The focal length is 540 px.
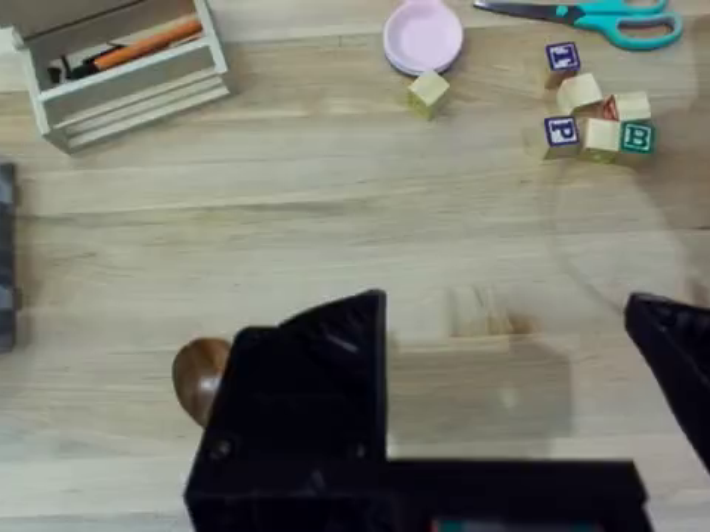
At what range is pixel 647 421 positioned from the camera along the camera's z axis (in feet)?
1.481

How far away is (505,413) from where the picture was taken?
1.525 ft

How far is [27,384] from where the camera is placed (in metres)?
0.513

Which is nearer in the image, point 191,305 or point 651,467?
point 651,467

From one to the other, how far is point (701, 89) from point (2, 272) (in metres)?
0.699

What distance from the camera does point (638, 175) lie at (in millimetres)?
505

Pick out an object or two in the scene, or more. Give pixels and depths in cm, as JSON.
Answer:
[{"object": "loose spoon", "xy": [200, 374], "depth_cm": 48.0}]

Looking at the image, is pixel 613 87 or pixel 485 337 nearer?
pixel 485 337

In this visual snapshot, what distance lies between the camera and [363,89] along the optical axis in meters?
0.556

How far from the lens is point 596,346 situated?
1.544 ft

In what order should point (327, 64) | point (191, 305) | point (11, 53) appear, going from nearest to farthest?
1. point (191, 305)
2. point (327, 64)
3. point (11, 53)

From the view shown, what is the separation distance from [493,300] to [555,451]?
0.140 metres

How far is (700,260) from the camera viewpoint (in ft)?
1.575

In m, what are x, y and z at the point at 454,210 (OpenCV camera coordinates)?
(0.096, -0.053, 0.514)

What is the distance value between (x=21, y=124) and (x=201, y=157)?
200 mm

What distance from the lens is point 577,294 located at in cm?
48.3

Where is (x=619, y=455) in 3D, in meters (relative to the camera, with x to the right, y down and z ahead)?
(0.226, 0.163, 0.447)

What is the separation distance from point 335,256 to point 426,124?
0.163 metres
